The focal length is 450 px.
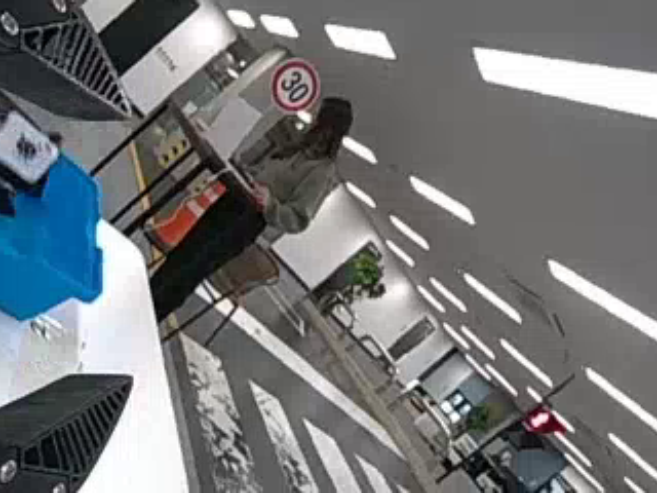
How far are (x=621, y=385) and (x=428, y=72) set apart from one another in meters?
4.300

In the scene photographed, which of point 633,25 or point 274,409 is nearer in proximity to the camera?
point 633,25

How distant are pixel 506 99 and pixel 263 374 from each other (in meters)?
2.718

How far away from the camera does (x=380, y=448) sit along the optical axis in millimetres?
5255

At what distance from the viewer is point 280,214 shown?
1983mm

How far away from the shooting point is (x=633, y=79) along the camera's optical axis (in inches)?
85.52

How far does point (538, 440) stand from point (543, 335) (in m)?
1.407

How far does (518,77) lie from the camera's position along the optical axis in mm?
2809

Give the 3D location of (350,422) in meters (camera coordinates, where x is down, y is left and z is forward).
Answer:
(1.933, -0.226, 4.932)

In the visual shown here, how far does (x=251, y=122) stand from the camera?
1801 mm

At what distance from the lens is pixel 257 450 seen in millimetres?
2480

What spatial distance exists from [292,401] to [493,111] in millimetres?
2761

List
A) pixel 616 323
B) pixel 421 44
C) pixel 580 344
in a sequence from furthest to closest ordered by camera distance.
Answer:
pixel 580 344 → pixel 616 323 → pixel 421 44

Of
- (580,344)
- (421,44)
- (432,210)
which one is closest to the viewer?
(421,44)

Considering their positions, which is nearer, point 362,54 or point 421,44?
point 421,44

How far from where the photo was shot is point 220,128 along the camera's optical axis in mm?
1861

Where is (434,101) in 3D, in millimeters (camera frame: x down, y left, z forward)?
(-1299, -937, 4068)

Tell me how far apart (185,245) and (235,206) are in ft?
1.061

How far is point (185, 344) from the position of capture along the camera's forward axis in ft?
8.900

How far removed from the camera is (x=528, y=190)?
3870 millimetres

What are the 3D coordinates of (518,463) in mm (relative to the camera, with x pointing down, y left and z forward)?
(4330, -3763, 9168)

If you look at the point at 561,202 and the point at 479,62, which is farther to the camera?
the point at 561,202

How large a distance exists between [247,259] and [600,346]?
4293 millimetres
